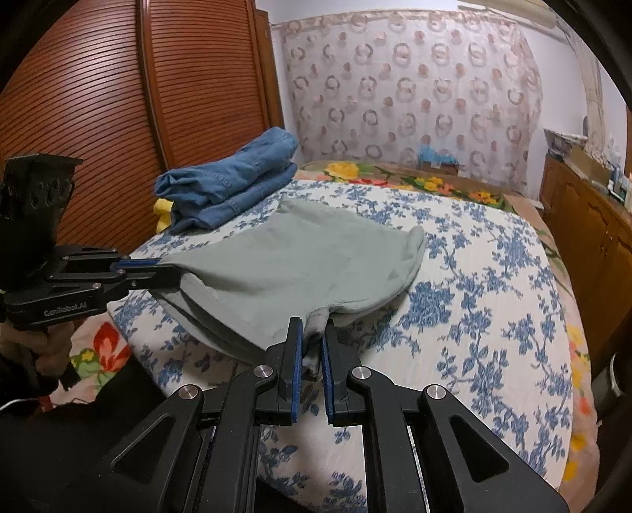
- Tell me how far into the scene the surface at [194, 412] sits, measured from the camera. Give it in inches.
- ~2.2 in
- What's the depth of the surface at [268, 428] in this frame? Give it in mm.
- ~146 mm
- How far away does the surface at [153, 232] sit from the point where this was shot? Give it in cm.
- ~86.9 cm
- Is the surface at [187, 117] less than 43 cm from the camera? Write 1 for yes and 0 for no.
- 0
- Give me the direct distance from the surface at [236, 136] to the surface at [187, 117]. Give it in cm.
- ~32.1 cm
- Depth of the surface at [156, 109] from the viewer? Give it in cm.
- ~67.8 cm
